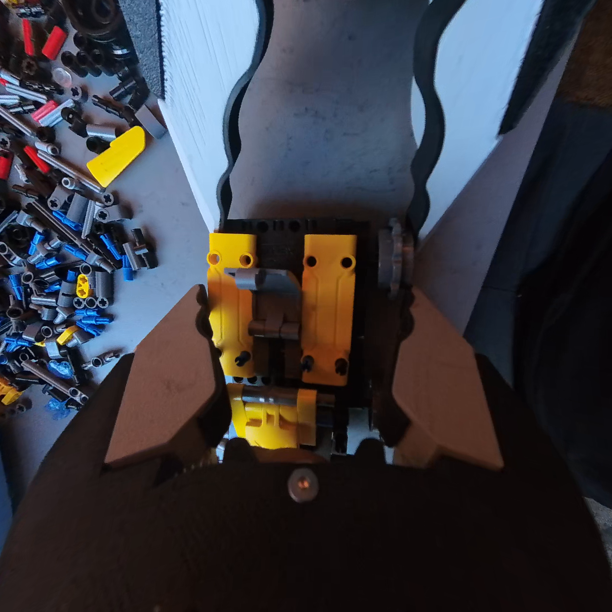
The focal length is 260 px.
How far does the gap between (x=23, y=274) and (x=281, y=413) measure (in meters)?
0.179

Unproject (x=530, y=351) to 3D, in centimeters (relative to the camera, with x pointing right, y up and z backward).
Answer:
(20.9, -4.3, -23.9)

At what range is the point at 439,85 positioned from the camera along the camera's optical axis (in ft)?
0.244

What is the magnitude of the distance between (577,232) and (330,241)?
0.246m

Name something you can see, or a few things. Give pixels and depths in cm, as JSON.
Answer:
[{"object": "grey gear", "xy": [394, 261], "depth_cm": 11.4}]

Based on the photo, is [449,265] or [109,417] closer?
[109,417]

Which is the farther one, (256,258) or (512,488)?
(256,258)

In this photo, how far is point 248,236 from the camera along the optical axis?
0.121 metres

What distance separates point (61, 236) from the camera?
0.506 ft

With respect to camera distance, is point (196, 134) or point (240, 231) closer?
point (196, 134)

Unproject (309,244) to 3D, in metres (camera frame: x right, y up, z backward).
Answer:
(0.002, 0.028, -0.117)

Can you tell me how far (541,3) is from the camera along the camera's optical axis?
0.199ft

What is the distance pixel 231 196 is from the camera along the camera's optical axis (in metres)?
0.124

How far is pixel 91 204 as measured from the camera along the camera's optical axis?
150 mm

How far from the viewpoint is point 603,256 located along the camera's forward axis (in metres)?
0.198

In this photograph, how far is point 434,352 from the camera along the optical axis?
85 millimetres

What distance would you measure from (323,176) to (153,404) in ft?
0.441

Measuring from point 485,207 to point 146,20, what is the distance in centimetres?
16.1
